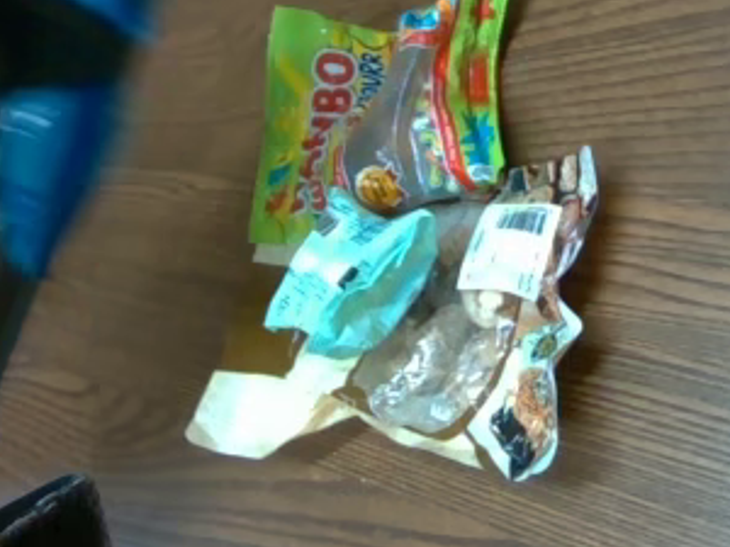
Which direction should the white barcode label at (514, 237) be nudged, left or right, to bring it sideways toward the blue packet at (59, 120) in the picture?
Left
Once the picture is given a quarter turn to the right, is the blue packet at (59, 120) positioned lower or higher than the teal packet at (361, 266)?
Higher
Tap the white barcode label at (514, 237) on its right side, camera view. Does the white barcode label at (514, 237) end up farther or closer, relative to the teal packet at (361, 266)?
Closer
